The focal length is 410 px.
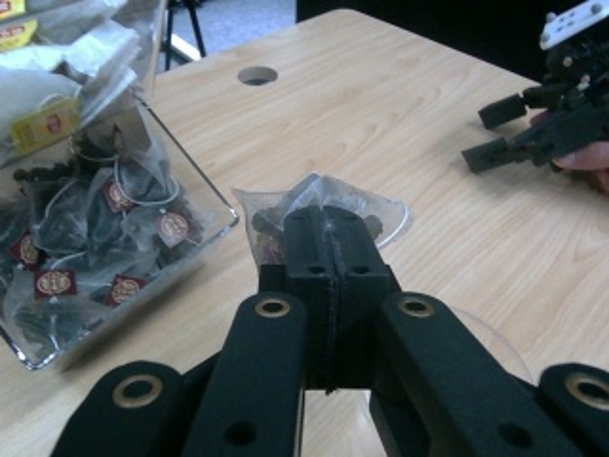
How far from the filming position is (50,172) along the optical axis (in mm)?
243

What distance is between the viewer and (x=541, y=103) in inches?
15.92

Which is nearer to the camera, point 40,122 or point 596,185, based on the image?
point 40,122

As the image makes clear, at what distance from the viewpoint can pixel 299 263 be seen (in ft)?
0.288

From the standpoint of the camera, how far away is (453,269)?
32.2 centimetres

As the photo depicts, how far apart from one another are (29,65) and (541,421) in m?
0.206

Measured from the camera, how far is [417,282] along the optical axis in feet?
1.023

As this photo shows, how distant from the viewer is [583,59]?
1.043 ft

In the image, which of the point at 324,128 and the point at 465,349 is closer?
the point at 465,349

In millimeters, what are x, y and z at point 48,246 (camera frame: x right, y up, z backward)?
(-142, -10, -221)

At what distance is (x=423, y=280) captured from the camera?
12.36 inches

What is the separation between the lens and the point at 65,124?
0.630 feet

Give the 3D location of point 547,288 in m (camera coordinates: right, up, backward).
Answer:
(0.179, -0.044, -0.314)

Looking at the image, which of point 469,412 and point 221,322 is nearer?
point 469,412

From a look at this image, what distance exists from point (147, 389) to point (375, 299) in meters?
0.046

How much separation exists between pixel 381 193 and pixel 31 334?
28.4 cm

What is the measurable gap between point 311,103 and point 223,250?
227mm
